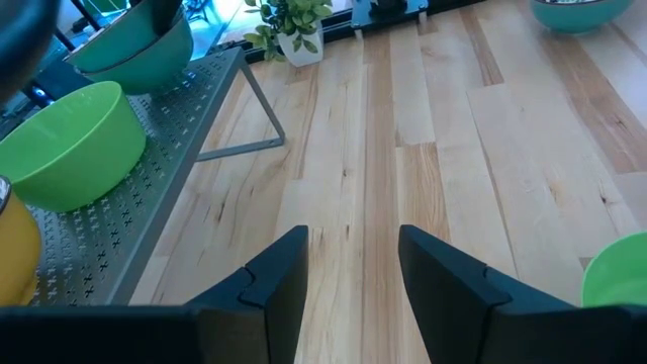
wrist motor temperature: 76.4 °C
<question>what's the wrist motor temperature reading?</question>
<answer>76.4 °c</answer>
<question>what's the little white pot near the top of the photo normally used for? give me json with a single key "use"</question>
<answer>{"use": "holding a plant"}</answer>
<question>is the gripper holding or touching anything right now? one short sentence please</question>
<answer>no, there's nothing between its open fingers.</answer>
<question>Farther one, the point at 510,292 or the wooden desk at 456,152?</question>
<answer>The more distant is the wooden desk at 456,152.</answer>
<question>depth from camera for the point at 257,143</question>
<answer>I'd say 461 mm.</answer>
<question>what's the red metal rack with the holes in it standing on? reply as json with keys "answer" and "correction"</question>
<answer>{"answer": "a wooden surface", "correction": "the rack is grey, not red"}</answer>
